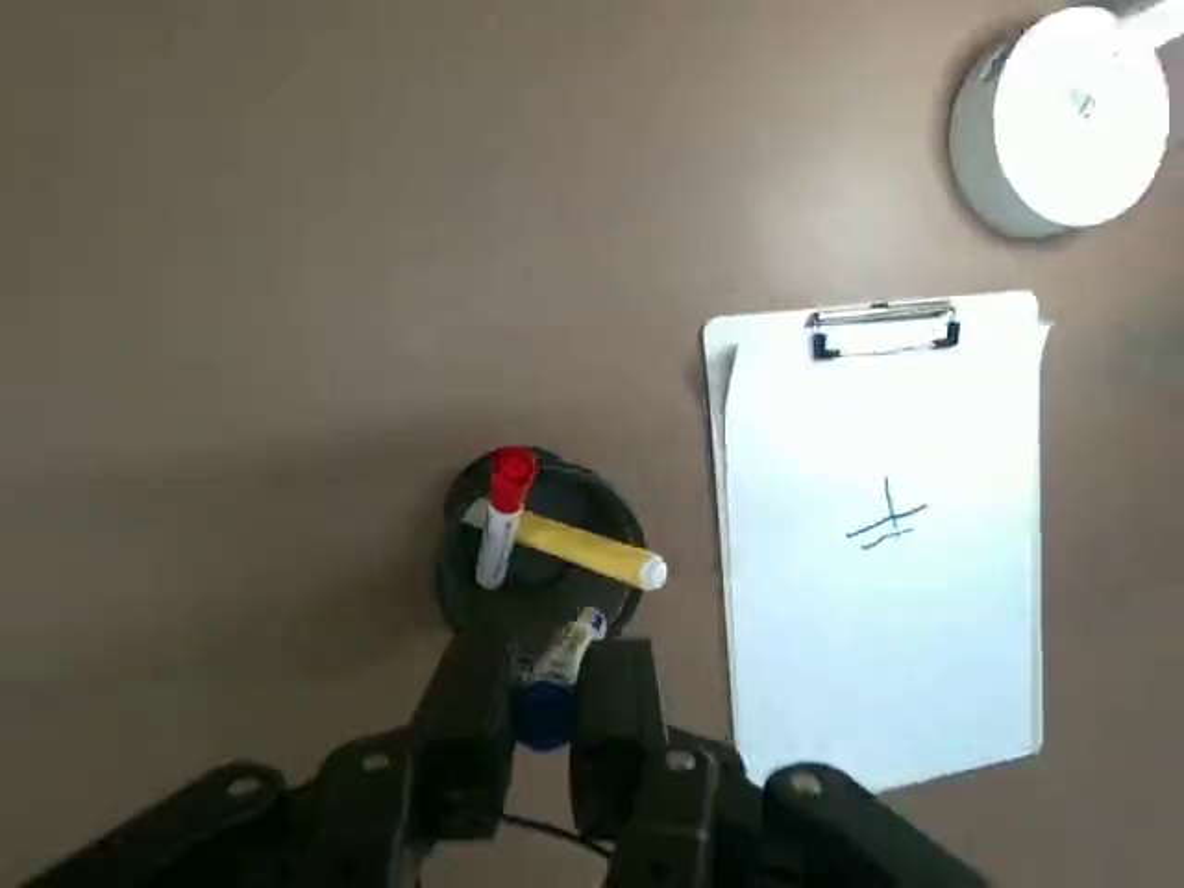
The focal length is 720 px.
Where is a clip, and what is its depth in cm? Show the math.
Pixel: (883, 332)
Opposite edges: (880, 302), (886, 353)
Span in pixels = sqrt((886 - 880)**2 + (353 - 302)**2) = 51 px
True span ~ 3.0 cm
Distance = focal length * true span / span in pixels = 720 * 3.0 / 51 = 42.4 cm
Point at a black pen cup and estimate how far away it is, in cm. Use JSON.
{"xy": [552, 589], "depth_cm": 39.3}
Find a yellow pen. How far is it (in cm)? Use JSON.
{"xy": [583, 548], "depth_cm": 31.1}
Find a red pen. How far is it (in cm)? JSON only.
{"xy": [504, 505], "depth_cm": 27.8}
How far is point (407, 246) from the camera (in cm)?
36.5
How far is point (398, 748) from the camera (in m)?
0.10
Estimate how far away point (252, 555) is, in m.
0.37
